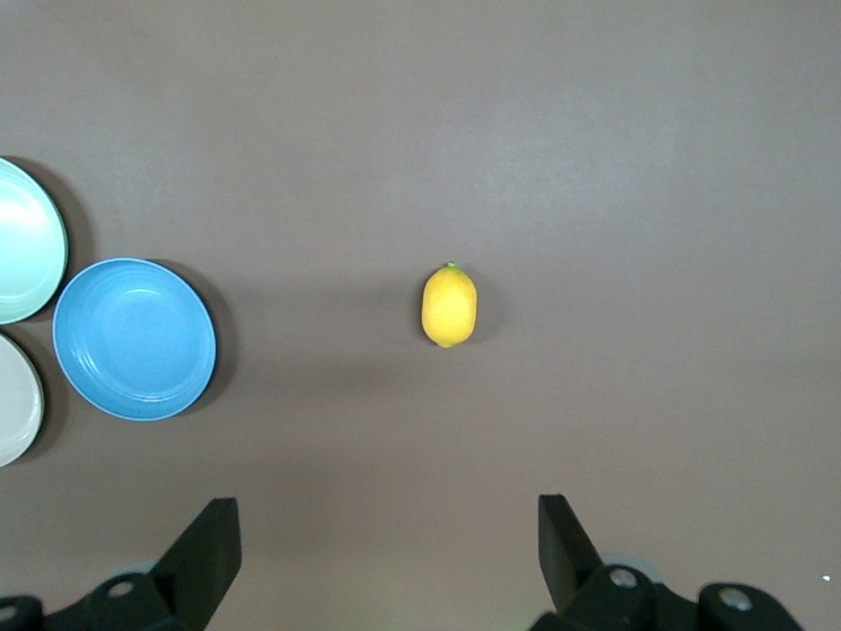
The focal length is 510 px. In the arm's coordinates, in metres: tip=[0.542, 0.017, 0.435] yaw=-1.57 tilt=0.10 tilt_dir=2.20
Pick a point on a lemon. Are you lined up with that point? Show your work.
Lemon: at (448, 312)
Spot straight below the gripper: (437, 313)
Error right in the picture ≈ 0.012 m
Error up in the picture ≈ 0.002 m
Picture right, in the arm's axes = (cos(yaw), sin(yaw)) = (cos(-1.57), sin(-1.57)) = (0.001, -1.000)
Picture up, in the arm's axes = (-sin(yaw), cos(yaw)) = (1.000, 0.001)
Move = error right * picture right + error up * picture up = 0.012 * (0.001, -1.000) + 0.002 * (1.000, 0.001) = (0.002, -0.012) m
Target = tip + move = (0.542, 0.017) + (0.002, -0.012) = (0.544, 0.005) m
Length of the move = sqrt(0.002^2 + (-0.012)^2) = 0.012 m
Lined up (within 0.02 m)? 0.012 < 0.02, so yes
